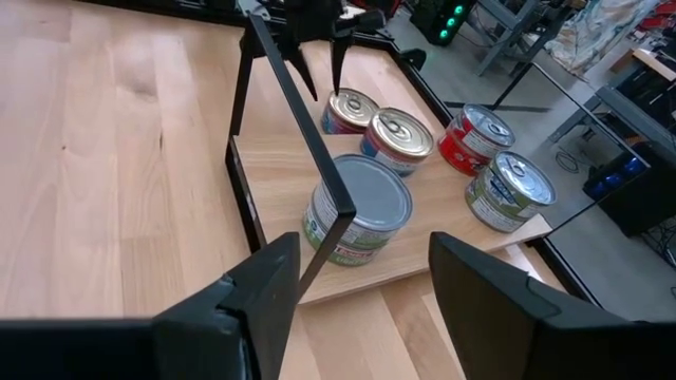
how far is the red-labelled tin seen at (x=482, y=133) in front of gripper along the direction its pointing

Around 34.9 centimeters to go.

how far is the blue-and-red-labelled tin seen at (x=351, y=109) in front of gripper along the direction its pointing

Around 40.5 centimeters to go.

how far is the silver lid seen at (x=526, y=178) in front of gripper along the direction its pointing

Around 29.8 centimeters to go.

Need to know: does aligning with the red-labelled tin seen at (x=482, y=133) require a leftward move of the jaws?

no

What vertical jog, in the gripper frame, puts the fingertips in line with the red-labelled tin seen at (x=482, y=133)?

It's 3.5 centimeters down.

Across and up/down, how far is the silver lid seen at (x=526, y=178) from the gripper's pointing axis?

The gripper should go 21.9 centimeters right and 8.0 centimeters down.

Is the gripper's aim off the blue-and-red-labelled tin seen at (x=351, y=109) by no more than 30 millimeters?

yes

